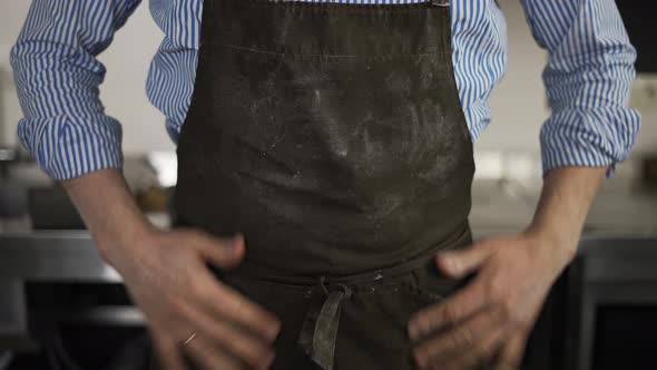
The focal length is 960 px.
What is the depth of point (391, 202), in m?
1.094
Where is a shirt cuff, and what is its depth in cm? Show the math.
Position in the image: (72, 145)
Edge pixels: (20, 140), (120, 148)
Span in pixels = √((120 − 20)² + (148 − 140)²) = 100 px
True span ≈ 11.5 cm
Distance from the camera = focal length × true span ÷ span in pixels = 960 × 11.5 ÷ 100 = 110.4 cm
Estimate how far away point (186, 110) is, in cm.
111.9
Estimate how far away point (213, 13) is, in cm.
108.0
